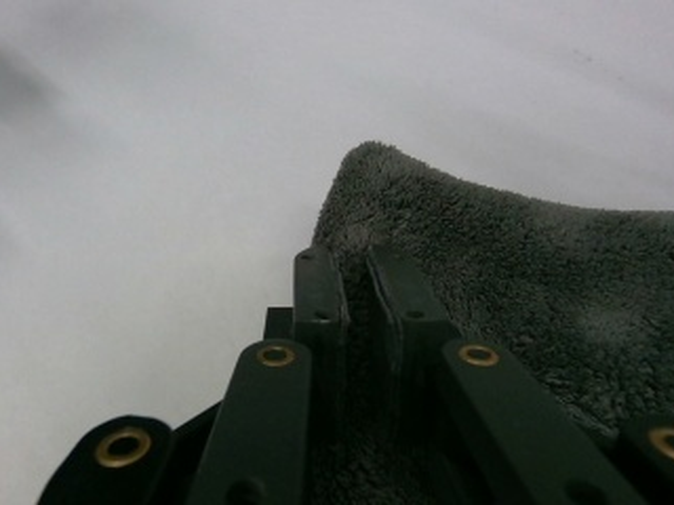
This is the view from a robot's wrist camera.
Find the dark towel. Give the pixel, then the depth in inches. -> (590,306), 3.8 inches
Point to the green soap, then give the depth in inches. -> I'd need a view that shows the green soap, and this one doesn't.
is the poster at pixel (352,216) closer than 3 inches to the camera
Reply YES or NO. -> There isn't a poster in this view.
